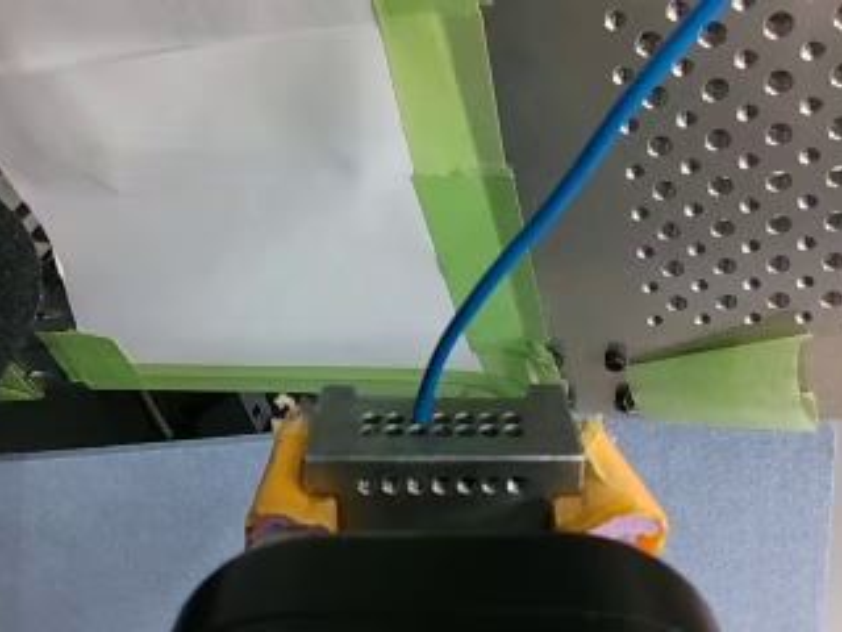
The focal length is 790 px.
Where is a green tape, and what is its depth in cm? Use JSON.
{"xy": [727, 388], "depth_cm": 36.8}
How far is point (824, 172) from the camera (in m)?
0.285
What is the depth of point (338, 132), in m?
0.331
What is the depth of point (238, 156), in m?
0.361
